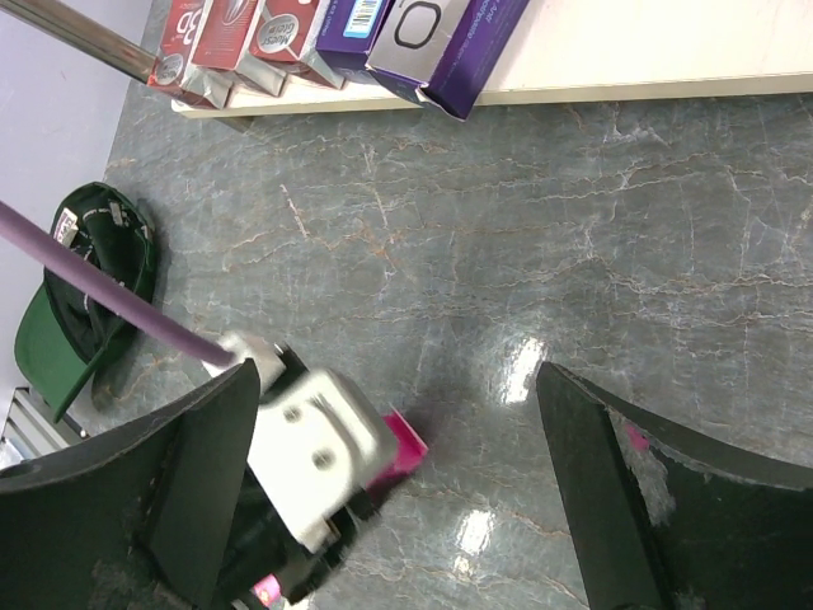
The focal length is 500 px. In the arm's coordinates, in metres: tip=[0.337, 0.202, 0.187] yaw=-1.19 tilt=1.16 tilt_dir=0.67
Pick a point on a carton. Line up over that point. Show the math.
Carton: at (438, 47)
Spot straight below the gripper: (559, 390)
Error right in the image: about -0.016 m
Error up in the image: about 0.162 m
Image right, in the arm's axes = (cos(yaw), sin(yaw)) = (cos(-1.19), sin(-1.19)) = (0.372, -0.928)
Image up, in the arm's axes = (-sin(yaw), cos(yaw)) = (0.928, 0.372)
Move = error right * image right + error up * image up = -0.016 * (0.372, -0.928) + 0.162 * (0.928, 0.372) = (0.144, 0.075) m
Goal = tip + move = (0.337, 0.202) + (0.144, 0.075) = (0.481, 0.277) m
Length of the move = sqrt(0.144^2 + 0.075^2) = 0.162 m
Lined up to begin with (within 0.02 m)? 0.162 >= 0.02, so no
